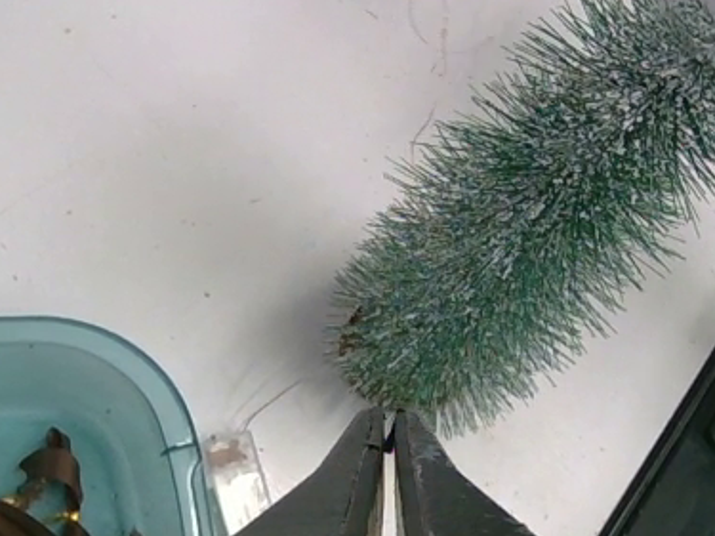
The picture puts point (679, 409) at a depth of 607 millimeters.
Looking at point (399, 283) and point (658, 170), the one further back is point (399, 283).
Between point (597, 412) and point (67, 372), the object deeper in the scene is point (597, 412).
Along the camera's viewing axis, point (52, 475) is 408 millimeters out.
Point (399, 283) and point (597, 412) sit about 270 millimeters from each other.
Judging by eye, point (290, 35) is 616 millimeters from the camera.
